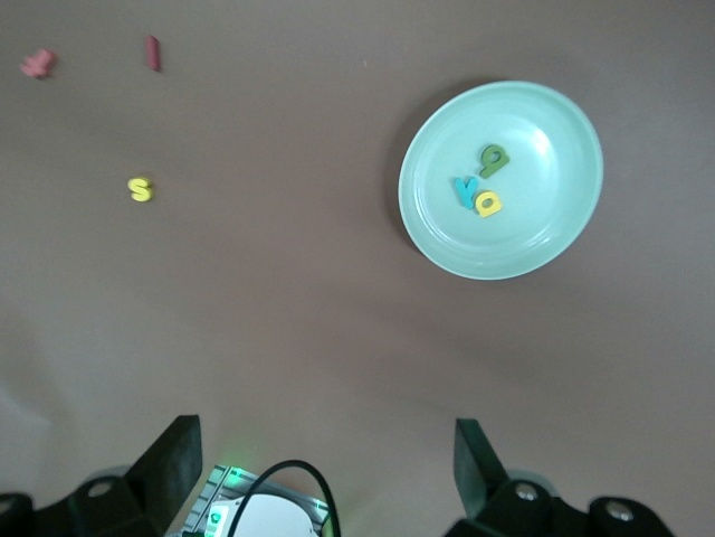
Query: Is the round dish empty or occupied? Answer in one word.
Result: Occupied
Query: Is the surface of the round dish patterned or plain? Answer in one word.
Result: Plain
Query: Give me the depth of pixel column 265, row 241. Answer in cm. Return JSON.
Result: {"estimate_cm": 48.9}
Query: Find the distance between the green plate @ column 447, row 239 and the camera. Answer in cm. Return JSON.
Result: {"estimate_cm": 47.0}
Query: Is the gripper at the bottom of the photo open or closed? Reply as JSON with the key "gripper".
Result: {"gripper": "open"}
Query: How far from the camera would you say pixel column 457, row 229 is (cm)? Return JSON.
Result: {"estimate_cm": 46.7}
